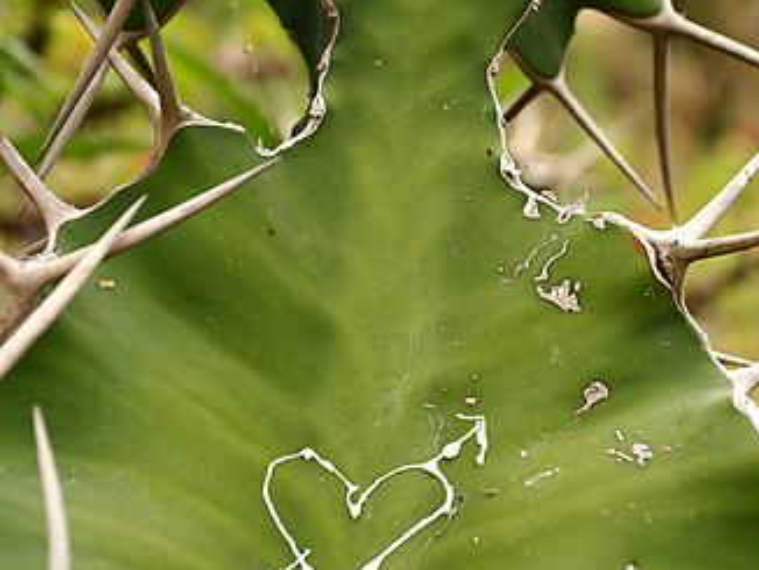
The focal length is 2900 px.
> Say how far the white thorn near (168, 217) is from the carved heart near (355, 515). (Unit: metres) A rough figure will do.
approx 0.06m
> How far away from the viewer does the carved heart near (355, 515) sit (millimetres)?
It's 485mm away.
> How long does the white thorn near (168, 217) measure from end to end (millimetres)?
39mm.
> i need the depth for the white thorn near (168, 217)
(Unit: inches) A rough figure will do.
Roughly 18in from the viewpoint.
